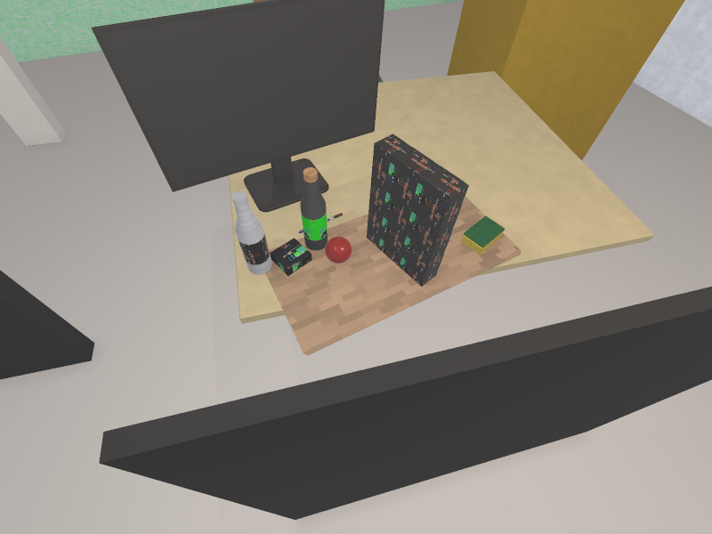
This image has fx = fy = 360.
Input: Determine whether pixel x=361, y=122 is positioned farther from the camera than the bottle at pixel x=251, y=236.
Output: Yes
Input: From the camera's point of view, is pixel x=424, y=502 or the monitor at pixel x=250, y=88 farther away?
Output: When the monitor at pixel x=250, y=88 and pixel x=424, y=502 are compared by camera distance, the farther is pixel x=424, y=502.
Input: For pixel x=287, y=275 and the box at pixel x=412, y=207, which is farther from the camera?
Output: In terms of distance to the camera, between pixel x=287, y=275 and the box at pixel x=412, y=207 the larger belongs to pixel x=287, y=275.
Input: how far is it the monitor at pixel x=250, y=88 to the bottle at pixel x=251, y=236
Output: Going straight from the monitor at pixel x=250, y=88 to the bottle at pixel x=251, y=236 covers 34.5 centimetres.
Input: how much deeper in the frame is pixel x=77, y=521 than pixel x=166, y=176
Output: Depth-wise, pixel x=77, y=521 exceeds pixel x=166, y=176 by 33.4 centimetres.
